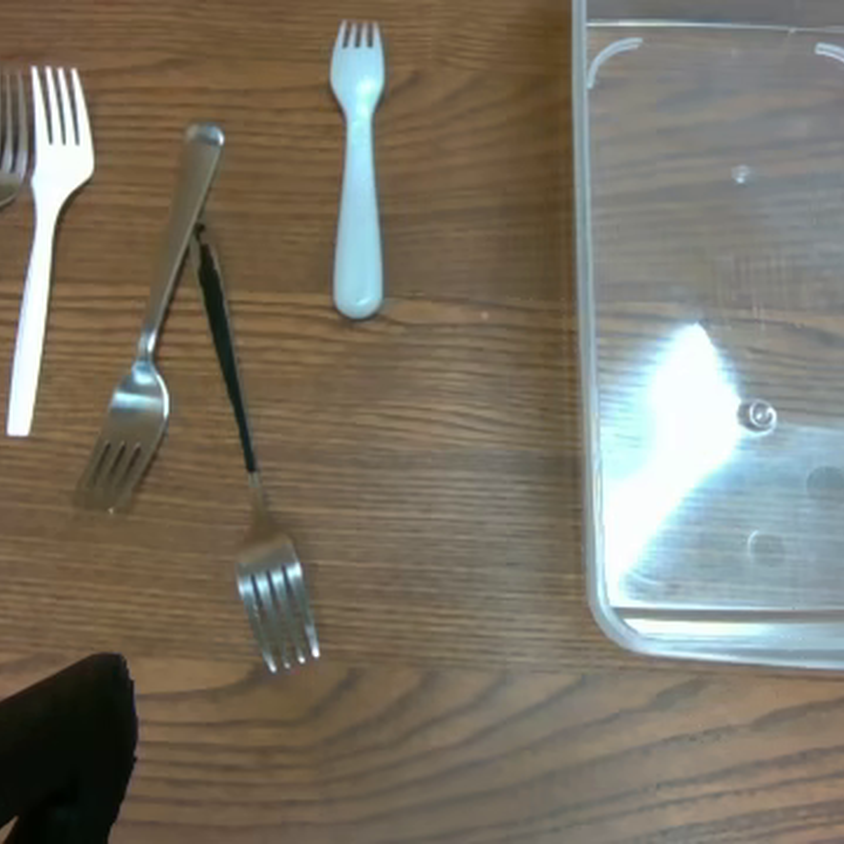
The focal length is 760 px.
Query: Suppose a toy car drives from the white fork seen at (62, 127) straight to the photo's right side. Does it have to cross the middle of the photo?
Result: yes
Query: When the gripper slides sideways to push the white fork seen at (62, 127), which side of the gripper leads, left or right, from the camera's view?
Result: left
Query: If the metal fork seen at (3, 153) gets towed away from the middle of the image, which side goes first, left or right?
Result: left
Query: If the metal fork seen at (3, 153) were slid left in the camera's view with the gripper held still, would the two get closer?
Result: no
